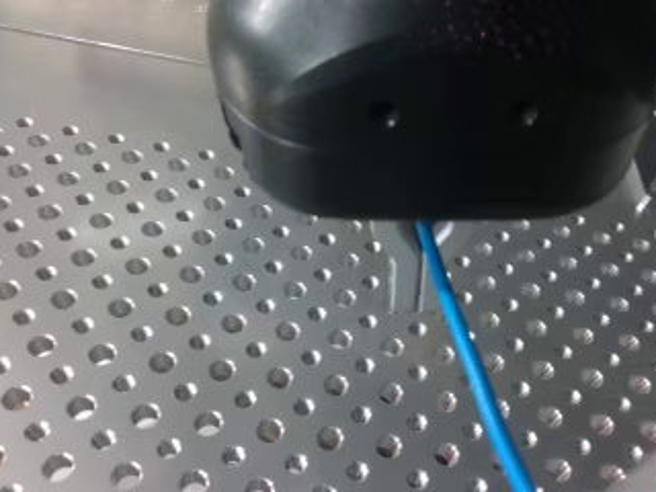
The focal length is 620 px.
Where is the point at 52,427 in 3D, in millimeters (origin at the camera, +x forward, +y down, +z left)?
(199, 57, 85)

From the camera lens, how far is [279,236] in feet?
0.88

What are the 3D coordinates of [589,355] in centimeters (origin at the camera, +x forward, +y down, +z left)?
(24.3, 4.4, -10.5)

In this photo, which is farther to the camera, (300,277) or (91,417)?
(300,277)

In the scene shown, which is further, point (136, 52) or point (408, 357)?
point (136, 52)

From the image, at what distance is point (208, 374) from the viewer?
217 millimetres

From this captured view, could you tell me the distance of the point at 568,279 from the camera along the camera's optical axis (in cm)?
26.9

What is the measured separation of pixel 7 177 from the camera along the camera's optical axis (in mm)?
266

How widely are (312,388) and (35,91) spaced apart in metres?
0.20

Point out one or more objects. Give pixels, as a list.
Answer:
- cable (462, 347)

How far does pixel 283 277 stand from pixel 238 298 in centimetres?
2.0

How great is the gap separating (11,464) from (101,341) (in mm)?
47

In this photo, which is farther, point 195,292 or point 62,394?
point 195,292

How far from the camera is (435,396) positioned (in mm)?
223

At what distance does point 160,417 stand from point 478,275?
13.9 cm

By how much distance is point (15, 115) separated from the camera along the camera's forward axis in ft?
0.96

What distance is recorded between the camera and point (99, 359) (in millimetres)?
222

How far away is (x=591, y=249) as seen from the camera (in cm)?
28.4
